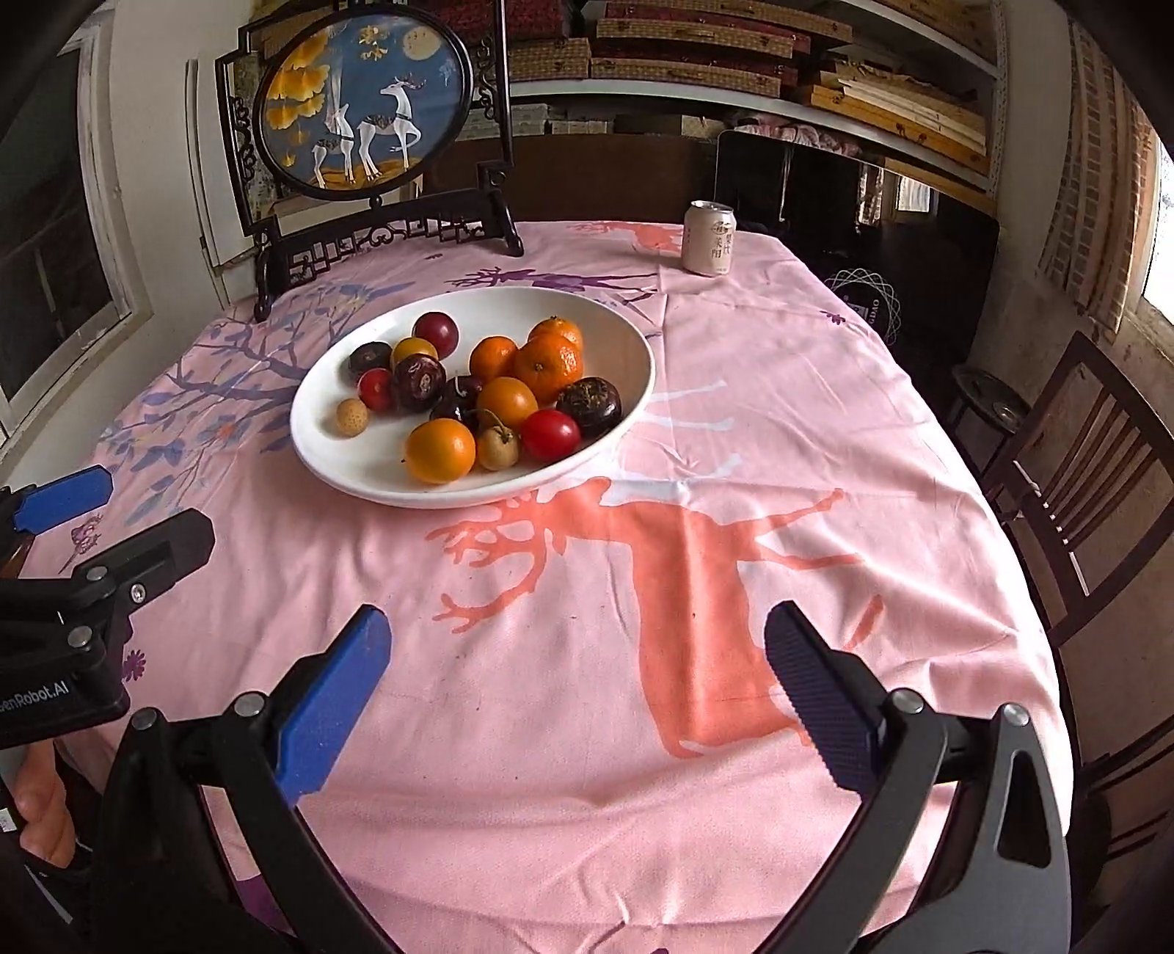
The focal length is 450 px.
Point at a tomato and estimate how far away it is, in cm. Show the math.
Position in the image: (548, 432)
Opposite edges: (524, 448), (575, 422)
Size in pixels = √((575 − 524)² + (448 − 422)²) = 57 px
Physical size ≈ 3.2 cm
Distance = focal length × physical size ÷ size in pixels = 450 × 3.2 ÷ 57 = 25.3 cm
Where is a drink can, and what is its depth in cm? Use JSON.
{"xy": [706, 246], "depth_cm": 47.7}
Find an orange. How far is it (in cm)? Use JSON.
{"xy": [548, 362], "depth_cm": 27.9}
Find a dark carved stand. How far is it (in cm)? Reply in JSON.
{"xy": [291, 260], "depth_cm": 50.0}
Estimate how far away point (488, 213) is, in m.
0.573
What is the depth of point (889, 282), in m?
0.999
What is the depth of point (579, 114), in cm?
102.8
